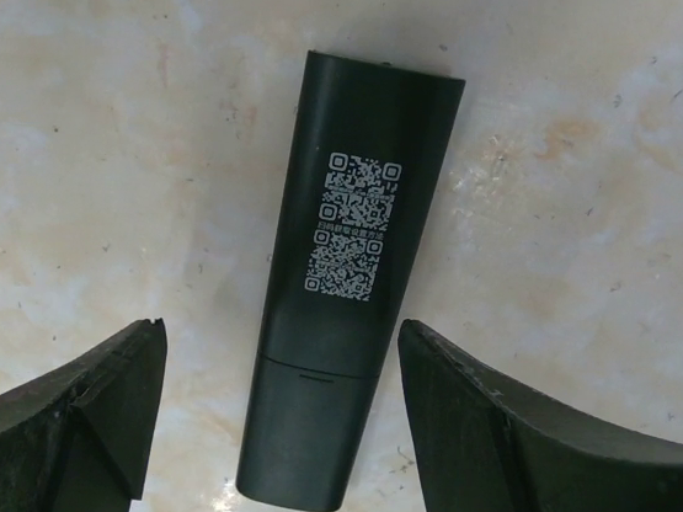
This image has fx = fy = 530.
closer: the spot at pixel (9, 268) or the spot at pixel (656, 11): the spot at pixel (656, 11)
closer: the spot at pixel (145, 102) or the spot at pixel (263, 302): the spot at pixel (145, 102)
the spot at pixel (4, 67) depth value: 0.141 meters
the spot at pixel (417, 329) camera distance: 0.137 meters
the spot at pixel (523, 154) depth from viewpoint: 0.151 meters
